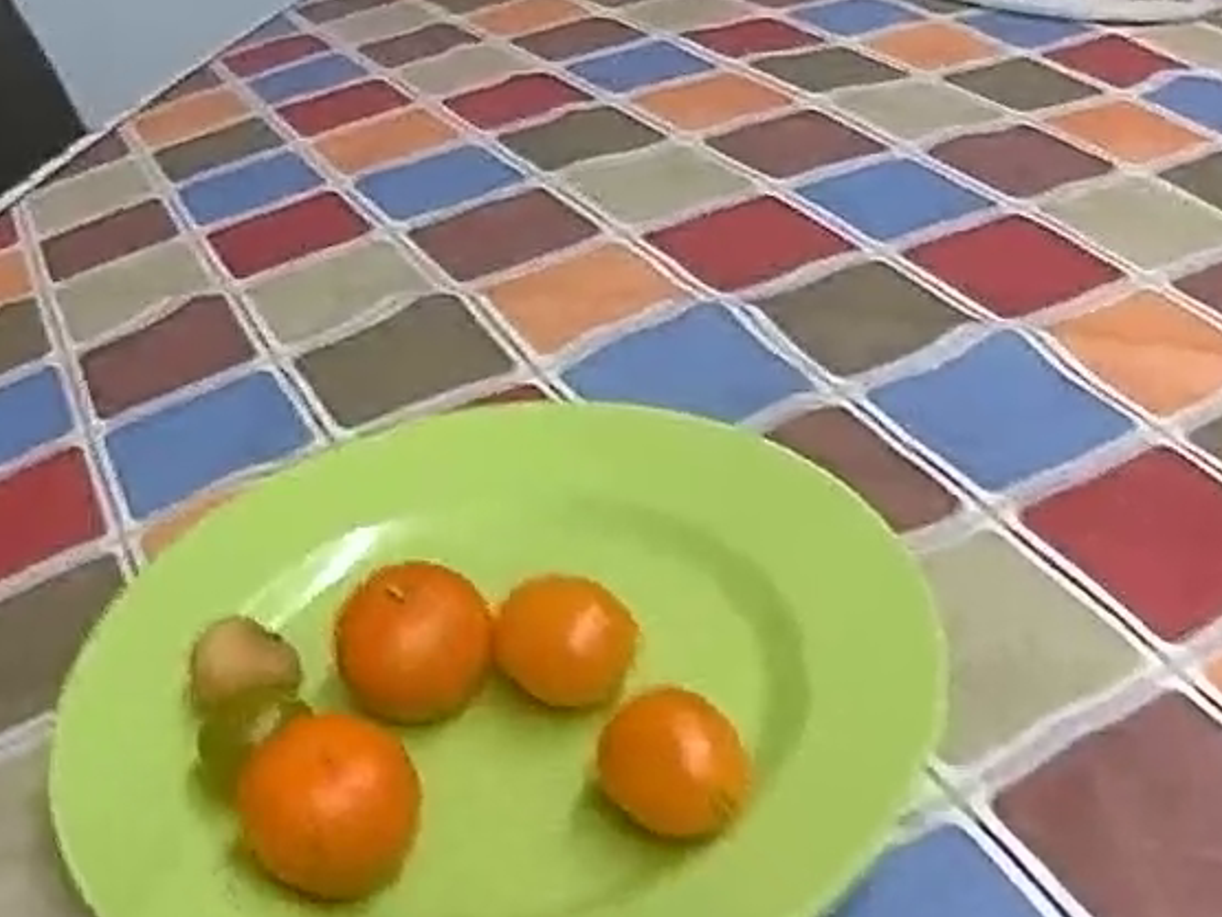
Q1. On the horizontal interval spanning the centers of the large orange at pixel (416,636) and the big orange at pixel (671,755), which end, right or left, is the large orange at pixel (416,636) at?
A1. left

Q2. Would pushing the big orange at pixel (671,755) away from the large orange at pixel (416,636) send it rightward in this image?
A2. yes

